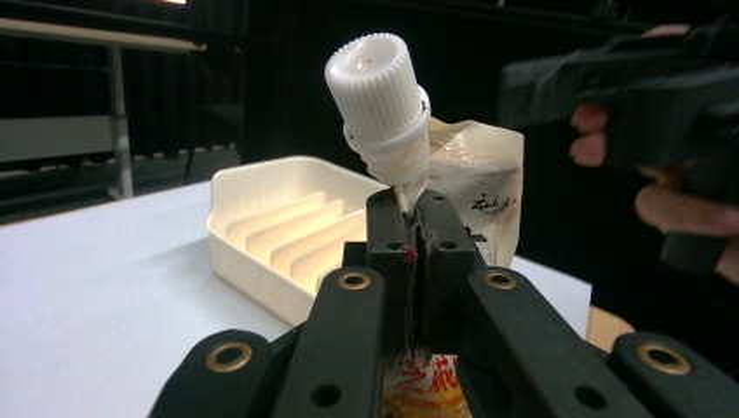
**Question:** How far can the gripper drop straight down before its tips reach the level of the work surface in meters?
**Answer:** Approx. 0.167 metres.

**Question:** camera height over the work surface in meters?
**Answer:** Approx. 0.216 metres.

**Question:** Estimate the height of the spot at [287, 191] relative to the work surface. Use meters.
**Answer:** Approx. 0.061 metres.

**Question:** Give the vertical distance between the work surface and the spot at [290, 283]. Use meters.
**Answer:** Approx. 0.049 metres.

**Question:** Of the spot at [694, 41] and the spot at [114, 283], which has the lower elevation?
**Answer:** The spot at [114, 283].

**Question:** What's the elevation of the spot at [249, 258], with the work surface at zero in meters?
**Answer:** Approx. 0.050 metres.

